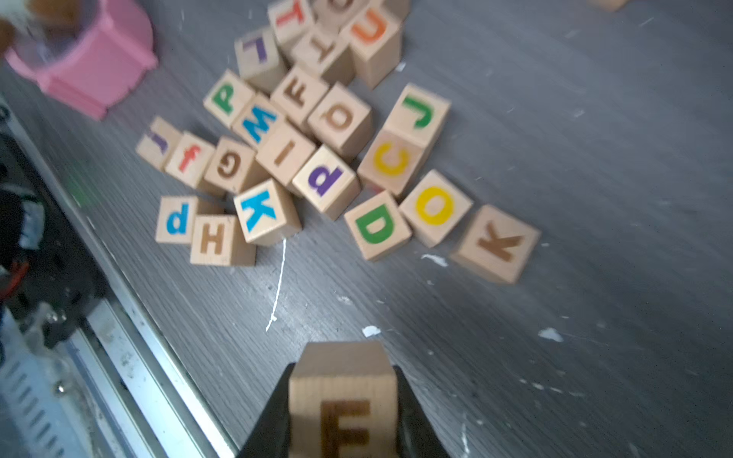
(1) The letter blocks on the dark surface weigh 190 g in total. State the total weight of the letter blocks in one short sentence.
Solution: The letter blocks weigh 190 g in total.
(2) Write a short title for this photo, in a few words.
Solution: Gripper Sorting Letter Blocks
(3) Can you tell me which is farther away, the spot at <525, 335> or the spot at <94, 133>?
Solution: the spot at <94, 133>
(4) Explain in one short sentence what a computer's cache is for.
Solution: A cache keeps frequently used data close at hand so it can be accessed faster.
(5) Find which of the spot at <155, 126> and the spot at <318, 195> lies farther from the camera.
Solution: the spot at <155, 126>
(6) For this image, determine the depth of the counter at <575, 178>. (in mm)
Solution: 157 mm
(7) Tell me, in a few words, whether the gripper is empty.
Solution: No, it's holding a block.
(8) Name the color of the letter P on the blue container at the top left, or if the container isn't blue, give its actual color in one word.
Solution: Pink
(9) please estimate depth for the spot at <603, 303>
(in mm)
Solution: 145 mm
